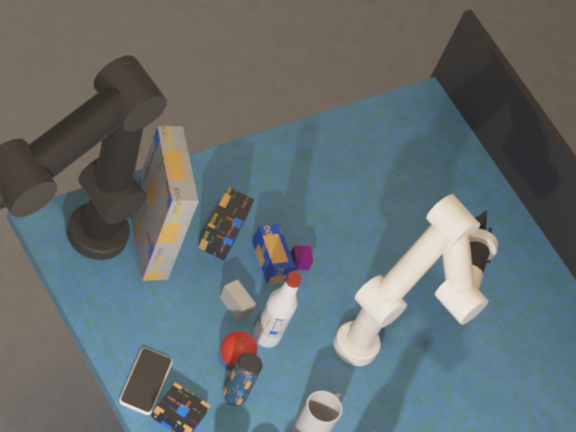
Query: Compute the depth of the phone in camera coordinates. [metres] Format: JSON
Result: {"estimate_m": 4.00}
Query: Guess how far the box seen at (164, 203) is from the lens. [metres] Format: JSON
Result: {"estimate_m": 3.97}
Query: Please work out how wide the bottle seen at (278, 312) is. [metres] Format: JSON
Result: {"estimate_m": 0.06}
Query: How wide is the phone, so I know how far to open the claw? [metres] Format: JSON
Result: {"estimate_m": 0.07}
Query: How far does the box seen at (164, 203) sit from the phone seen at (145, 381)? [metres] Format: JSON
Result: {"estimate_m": 0.37}
